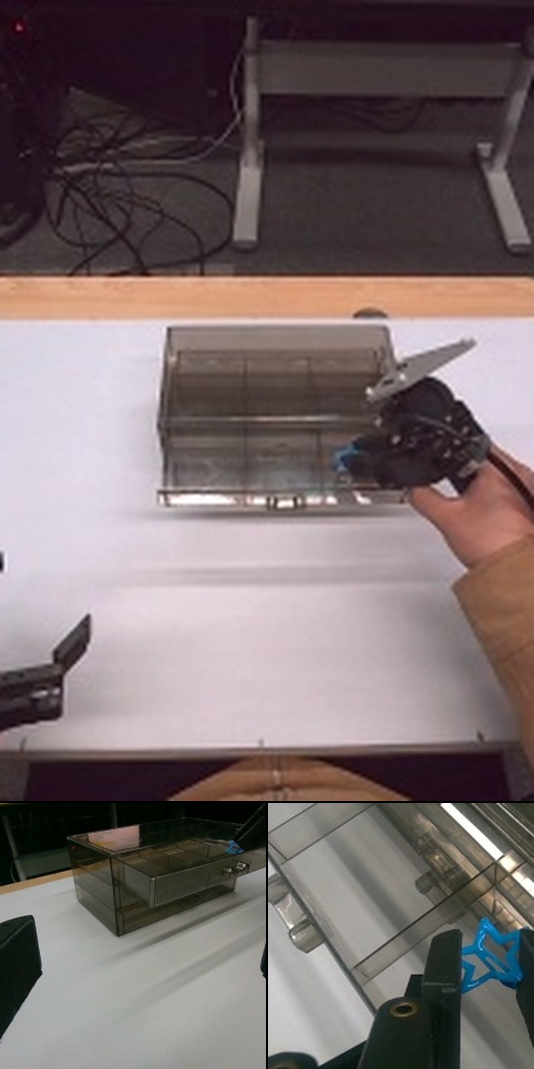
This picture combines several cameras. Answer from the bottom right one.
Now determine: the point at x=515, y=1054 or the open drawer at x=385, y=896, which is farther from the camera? It's the open drawer at x=385, y=896.
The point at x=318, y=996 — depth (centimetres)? Close to 20.7 centimetres.
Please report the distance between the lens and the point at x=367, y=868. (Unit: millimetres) It's roughly 234 millimetres from the lens.
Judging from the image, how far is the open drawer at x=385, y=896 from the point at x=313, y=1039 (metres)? Approximately 0.098 metres.
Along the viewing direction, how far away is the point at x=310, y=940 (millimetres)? Maybe 124 millimetres.
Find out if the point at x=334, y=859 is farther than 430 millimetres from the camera No
